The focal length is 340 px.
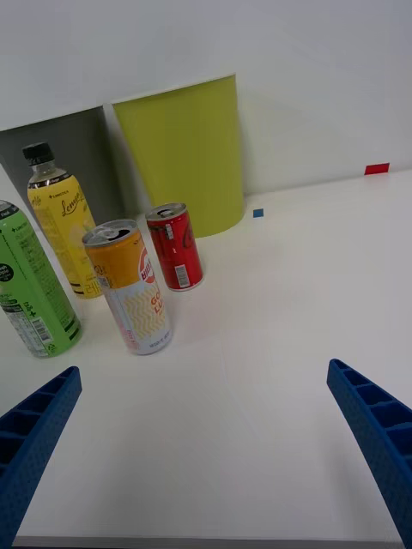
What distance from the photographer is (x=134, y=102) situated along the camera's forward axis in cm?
45.9

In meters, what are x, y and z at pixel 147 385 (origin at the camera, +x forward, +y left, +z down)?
(0.318, 0.055, 0.105)

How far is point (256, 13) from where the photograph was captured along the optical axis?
54.1 centimetres

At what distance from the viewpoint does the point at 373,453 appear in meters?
0.105

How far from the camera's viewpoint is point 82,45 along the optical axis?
1.919 feet

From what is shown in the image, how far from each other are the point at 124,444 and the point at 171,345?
4.46 inches

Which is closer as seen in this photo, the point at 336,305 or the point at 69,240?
the point at 336,305

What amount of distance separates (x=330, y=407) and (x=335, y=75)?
0.569 metres

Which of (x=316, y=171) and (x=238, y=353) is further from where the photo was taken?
(x=316, y=171)

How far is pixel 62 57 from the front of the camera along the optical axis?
59.7cm

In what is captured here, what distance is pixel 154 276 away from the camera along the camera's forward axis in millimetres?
333

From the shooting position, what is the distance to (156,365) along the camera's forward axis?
338 mm

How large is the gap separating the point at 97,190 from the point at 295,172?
0.387 m

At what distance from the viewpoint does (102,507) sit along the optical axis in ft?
0.762

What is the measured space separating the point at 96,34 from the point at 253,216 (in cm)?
41.5

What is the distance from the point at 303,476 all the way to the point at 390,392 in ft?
0.322

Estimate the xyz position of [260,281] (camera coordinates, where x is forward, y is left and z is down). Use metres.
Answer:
(0.427, -0.070, 0.008)

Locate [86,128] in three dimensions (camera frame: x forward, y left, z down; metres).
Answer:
(0.523, 0.186, -0.230)

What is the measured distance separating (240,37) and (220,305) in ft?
1.533

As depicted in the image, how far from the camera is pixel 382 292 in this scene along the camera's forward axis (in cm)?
36.2

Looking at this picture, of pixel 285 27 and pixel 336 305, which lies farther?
pixel 285 27

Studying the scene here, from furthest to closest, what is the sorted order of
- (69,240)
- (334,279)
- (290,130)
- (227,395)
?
(290,130), (69,240), (334,279), (227,395)

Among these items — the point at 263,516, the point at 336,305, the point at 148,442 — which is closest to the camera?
the point at 263,516
